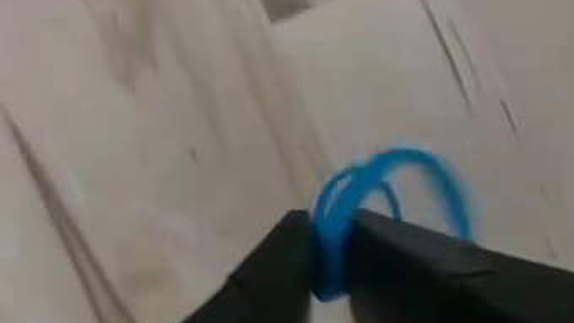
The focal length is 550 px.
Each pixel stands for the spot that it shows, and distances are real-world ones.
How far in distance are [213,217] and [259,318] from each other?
70 millimetres

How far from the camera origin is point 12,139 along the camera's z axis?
13.4 cm

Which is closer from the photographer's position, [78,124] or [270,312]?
[270,312]

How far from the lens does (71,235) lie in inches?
5.34

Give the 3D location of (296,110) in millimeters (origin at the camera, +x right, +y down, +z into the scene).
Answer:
(2, -12, 128)

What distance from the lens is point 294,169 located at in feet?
0.42

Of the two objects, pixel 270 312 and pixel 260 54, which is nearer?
pixel 270 312

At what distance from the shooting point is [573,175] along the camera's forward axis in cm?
12.5

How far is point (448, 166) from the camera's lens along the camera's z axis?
12.7 cm

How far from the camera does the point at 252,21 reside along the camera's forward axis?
0.414ft

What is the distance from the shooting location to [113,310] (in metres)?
0.14

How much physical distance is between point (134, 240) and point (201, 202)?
20 mm

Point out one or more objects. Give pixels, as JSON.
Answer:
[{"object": "blue rubber band", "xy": [394, 205]}]

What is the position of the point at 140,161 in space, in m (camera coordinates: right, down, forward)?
(-0.036, 0.000, 0.132)

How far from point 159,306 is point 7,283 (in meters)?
0.04

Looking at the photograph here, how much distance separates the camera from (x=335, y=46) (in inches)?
4.94

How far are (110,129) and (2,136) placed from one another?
0.093ft
